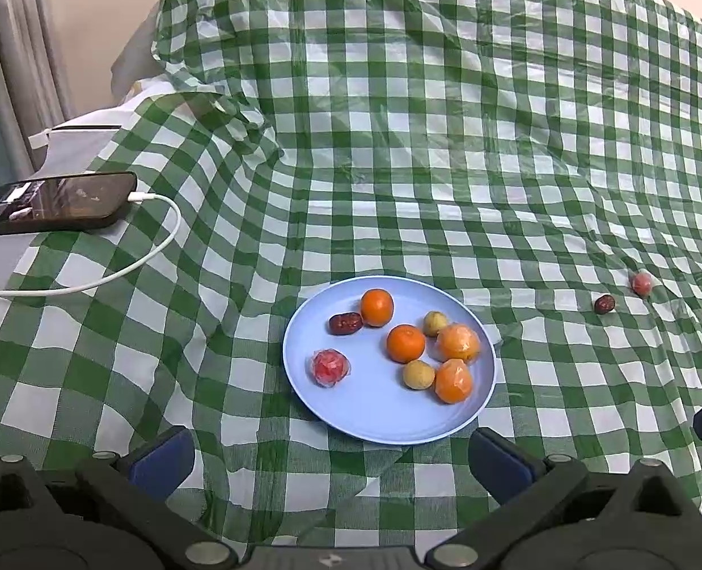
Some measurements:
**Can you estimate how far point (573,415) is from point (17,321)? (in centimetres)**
46.4 cm

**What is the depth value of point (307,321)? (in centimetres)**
40.8 cm

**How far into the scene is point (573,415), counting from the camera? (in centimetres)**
35.1 cm

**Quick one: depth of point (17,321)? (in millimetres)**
209 mm

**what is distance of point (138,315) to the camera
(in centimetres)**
28.2 cm

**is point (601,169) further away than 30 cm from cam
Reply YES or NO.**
YES

